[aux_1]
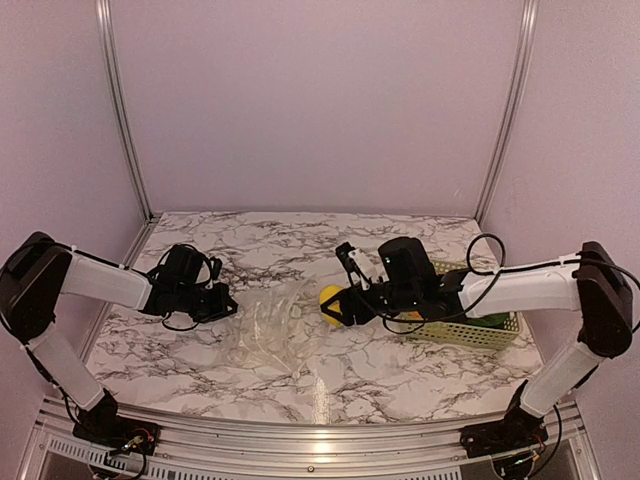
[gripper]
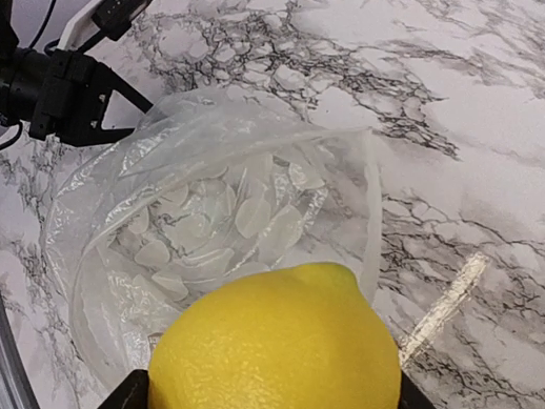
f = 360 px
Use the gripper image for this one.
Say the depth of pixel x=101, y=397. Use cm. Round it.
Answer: 23 centimetres
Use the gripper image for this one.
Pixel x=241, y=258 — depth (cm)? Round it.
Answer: 25 centimetres
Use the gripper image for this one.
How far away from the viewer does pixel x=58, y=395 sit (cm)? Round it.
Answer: 24 centimetres
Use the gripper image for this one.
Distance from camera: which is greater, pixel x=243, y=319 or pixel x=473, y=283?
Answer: pixel x=473, y=283
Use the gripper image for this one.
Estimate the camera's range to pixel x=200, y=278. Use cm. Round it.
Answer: 24 centimetres
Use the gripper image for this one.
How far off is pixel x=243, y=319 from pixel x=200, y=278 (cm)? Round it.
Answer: 17 centimetres
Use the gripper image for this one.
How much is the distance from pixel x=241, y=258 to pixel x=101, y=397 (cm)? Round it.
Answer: 16 centimetres
